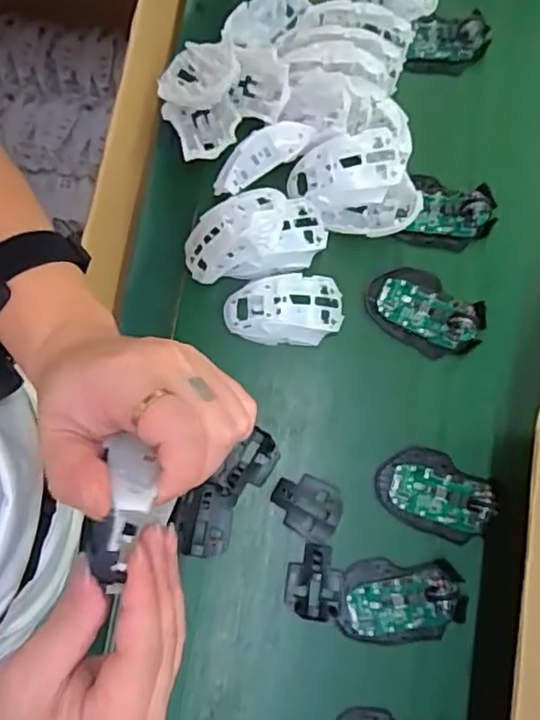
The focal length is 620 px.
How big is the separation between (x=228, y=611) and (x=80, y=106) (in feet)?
2.281

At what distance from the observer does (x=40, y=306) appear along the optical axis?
318mm

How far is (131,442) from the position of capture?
28.4cm

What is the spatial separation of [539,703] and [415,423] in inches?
9.75

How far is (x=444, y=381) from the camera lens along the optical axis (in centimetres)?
61.5

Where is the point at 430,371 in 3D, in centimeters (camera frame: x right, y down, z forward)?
(15.5, 1.3, 61.7)

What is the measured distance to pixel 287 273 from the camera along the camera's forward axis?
60.4 centimetres

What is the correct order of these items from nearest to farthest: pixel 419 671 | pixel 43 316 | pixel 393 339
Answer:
pixel 43 316, pixel 419 671, pixel 393 339

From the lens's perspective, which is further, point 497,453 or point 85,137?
point 85,137

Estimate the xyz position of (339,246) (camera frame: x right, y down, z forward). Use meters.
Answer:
(0.068, -0.112, 0.634)

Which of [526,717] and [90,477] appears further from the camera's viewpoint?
[526,717]

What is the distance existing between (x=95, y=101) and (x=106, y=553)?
0.776 metres

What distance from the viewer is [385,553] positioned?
0.575 meters

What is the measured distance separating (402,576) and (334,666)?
0.101 meters

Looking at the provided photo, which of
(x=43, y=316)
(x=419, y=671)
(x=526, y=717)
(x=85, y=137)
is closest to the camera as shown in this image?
(x=43, y=316)

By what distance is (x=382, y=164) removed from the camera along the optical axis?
1.965 ft

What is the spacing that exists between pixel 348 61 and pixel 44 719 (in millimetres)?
591

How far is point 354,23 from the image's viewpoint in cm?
64.7

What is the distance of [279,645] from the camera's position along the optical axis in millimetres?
553

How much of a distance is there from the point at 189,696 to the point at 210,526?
14.7 centimetres

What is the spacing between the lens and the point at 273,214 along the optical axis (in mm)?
586

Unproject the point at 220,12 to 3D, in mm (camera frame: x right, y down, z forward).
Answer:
(-57, -384, 709)

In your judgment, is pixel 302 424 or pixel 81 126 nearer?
pixel 302 424
